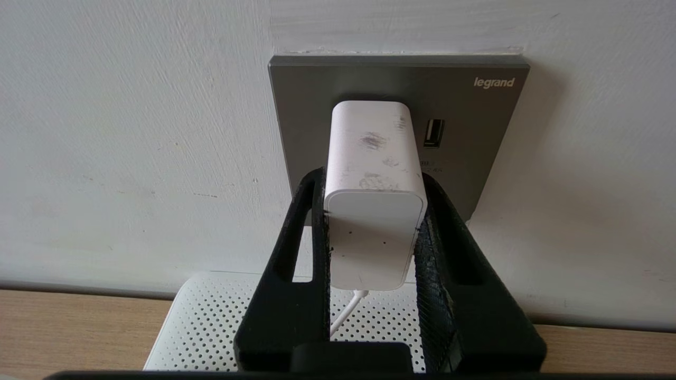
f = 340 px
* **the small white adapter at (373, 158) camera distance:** 10.5 cm
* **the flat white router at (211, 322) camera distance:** 22.6 cm
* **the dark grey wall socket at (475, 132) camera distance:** 13.1 cm
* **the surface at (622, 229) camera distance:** 17.4 cm
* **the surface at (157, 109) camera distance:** 15.0 cm
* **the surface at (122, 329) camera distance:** 26.2 cm
